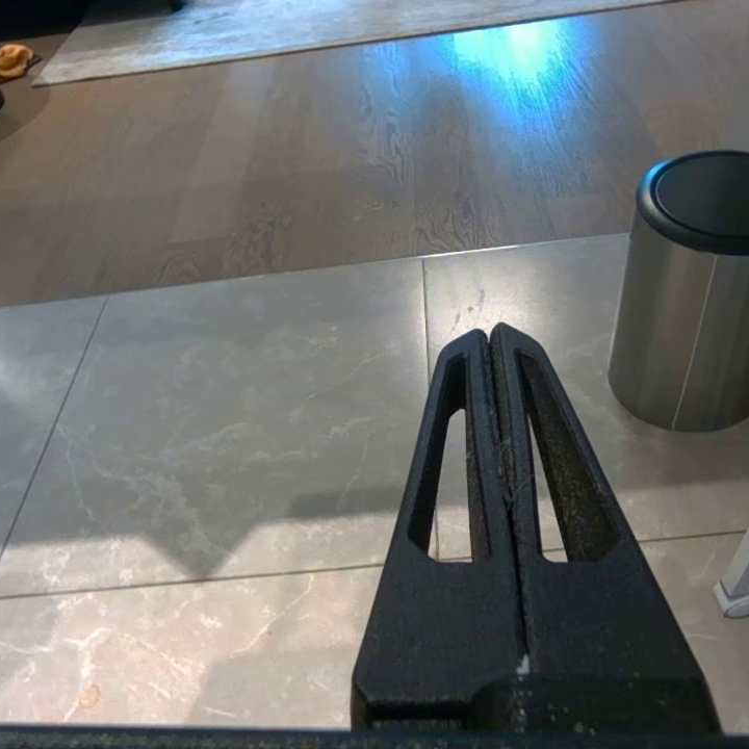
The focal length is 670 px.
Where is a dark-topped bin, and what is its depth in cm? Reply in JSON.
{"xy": [720, 287], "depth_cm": 74.8}
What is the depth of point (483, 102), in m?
1.59
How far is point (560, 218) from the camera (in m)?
1.26
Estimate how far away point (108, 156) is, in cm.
159.0
